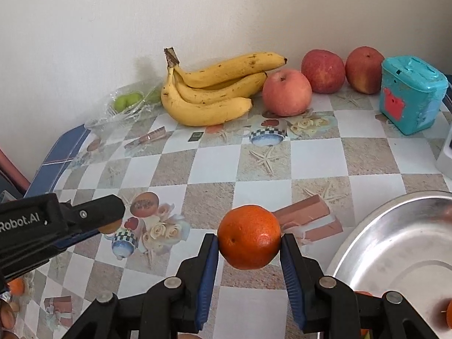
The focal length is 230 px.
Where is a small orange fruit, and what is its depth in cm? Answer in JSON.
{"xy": [248, 234], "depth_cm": 11.2}
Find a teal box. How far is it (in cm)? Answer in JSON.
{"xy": [413, 88], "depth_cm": 19.3}
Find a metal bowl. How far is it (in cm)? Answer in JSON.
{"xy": [427, 245], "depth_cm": 16.7}
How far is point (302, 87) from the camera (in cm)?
28.2
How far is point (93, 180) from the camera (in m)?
0.36
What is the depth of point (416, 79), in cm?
18.9
